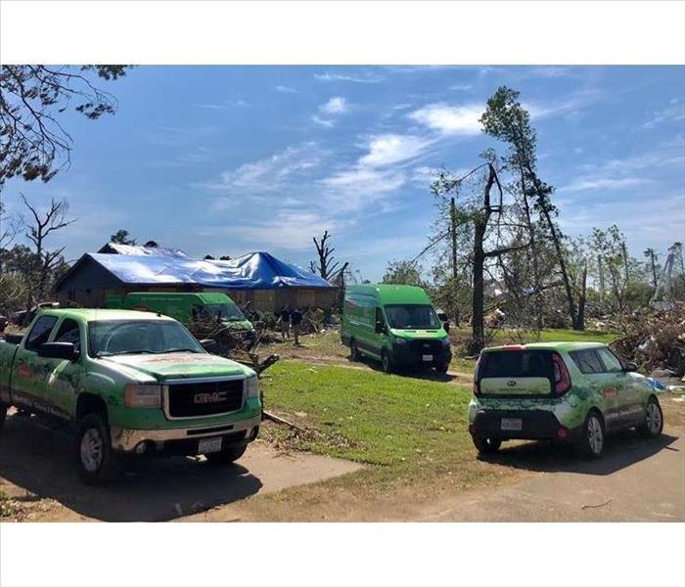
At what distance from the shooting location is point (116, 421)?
653cm

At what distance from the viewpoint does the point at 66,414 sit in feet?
24.2

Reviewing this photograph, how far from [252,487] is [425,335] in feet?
39.7

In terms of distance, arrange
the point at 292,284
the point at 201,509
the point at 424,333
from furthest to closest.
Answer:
the point at 292,284 → the point at 424,333 → the point at 201,509

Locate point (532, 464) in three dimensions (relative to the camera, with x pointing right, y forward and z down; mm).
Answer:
(2609, 8781, 2340)

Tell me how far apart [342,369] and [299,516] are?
1230cm

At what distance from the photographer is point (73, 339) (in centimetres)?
795

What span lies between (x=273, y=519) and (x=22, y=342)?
15.7 feet

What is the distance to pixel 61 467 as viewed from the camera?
7641mm

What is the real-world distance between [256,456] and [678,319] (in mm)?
15451

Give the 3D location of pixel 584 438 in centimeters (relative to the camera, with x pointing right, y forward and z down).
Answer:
(327, 864, 196)

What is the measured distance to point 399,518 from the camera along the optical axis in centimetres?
634

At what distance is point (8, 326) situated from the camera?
98.8 ft

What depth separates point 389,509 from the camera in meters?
6.60

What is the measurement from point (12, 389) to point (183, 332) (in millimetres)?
2515

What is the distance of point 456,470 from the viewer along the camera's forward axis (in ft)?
27.3

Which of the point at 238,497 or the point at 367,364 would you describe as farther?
the point at 367,364

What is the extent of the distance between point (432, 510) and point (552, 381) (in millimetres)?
3071

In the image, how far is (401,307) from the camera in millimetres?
19656

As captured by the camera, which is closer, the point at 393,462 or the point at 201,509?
the point at 201,509

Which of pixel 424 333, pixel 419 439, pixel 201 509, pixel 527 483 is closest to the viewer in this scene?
pixel 201 509

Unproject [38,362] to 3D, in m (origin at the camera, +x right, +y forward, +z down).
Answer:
(-3.87, 8.16, 0.88)

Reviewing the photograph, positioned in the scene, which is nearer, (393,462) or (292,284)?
(393,462)
